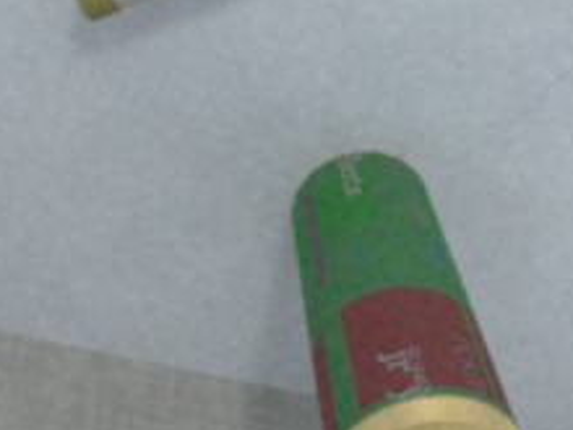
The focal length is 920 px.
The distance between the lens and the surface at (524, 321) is 39.9cm.
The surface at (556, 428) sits 43.8cm from the camera.
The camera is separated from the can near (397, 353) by 25.1cm.
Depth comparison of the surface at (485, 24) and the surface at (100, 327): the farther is the surface at (100, 327).
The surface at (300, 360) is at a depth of 40.1cm.
